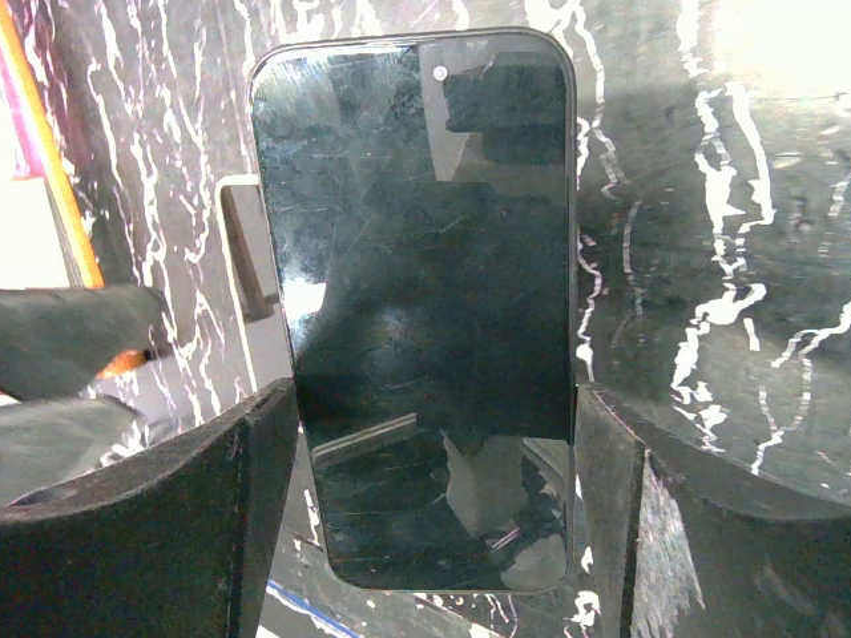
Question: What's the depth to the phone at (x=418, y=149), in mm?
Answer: Roughly 128mm

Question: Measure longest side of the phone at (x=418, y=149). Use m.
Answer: Roughly 0.144m

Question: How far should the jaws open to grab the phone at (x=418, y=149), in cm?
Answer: Roughly 7.0cm

